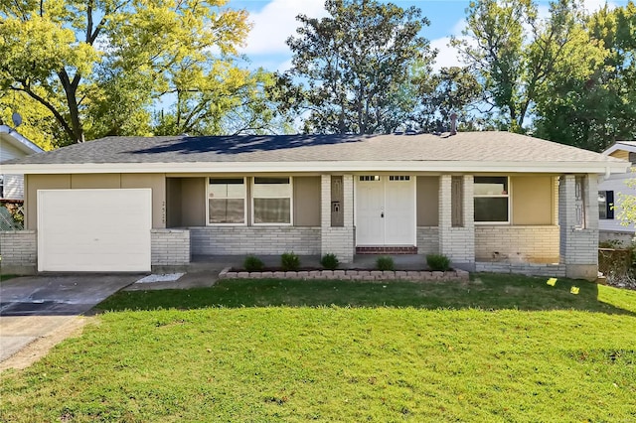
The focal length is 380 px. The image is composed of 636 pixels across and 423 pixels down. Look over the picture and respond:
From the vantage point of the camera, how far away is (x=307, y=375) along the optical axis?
4059mm

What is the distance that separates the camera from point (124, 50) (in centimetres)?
2033

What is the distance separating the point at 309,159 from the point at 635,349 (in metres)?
6.61

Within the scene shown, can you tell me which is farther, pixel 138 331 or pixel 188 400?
pixel 138 331

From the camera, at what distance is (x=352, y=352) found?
4.61m

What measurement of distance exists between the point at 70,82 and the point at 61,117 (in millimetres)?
2033

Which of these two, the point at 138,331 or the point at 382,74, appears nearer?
the point at 138,331

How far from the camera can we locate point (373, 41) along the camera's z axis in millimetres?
25578

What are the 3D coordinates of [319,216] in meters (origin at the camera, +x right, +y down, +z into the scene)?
(0.04, 0.15, 10.52)

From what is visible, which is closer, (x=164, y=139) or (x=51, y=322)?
(x=51, y=322)

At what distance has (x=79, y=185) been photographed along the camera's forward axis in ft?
30.2

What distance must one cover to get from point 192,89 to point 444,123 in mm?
17125

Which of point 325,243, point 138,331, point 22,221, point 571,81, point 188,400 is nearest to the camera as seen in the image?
point 188,400

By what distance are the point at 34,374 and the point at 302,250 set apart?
693 cm

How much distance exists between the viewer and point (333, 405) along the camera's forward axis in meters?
3.52

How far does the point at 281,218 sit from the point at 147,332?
18.9 feet

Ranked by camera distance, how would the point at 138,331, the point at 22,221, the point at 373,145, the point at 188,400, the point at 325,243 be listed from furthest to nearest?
the point at 22,221 > the point at 373,145 > the point at 325,243 > the point at 138,331 > the point at 188,400

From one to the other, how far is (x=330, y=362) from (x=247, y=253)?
6491 millimetres

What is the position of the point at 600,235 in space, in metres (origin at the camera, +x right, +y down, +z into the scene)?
(12.79, 1.10, 17.11)

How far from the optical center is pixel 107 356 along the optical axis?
4.47 metres

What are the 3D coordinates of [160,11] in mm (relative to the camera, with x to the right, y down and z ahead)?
(-8419, -10704, 20219)

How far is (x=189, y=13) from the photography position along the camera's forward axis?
22594mm

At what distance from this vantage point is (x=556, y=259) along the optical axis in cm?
999
